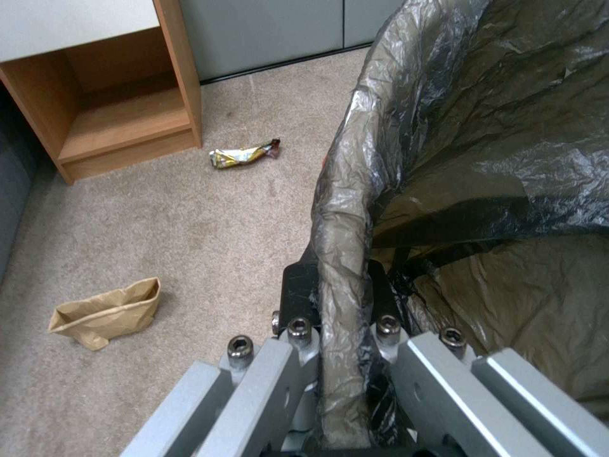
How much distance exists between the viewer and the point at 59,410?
59.3cm

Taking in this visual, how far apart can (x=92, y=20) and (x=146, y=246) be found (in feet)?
1.43

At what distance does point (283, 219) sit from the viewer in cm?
80.2

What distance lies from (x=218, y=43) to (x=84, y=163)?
0.55 meters

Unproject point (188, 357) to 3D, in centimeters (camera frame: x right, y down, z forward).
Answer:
(-23.5, 19.5, 62.8)

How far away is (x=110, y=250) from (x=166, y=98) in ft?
1.48

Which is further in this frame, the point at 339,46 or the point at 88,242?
the point at 339,46

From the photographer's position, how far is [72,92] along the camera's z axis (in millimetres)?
1036

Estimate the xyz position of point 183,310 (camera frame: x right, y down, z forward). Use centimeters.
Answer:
(-26.8, 13.5, 68.6)

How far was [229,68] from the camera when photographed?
121.3cm

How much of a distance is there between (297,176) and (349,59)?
21.03 inches

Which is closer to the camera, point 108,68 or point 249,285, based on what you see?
point 249,285

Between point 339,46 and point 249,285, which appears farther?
point 339,46

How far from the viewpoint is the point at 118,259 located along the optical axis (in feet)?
2.57

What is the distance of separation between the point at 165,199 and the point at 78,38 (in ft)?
1.18

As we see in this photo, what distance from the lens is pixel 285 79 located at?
1165 millimetres

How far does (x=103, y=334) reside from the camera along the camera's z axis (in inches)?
25.36

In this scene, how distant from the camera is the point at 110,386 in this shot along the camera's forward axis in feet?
2.00

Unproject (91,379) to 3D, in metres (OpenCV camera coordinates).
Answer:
(-0.430, 0.228, 0.619)

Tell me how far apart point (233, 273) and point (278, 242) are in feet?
0.41

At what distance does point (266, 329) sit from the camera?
2.125ft
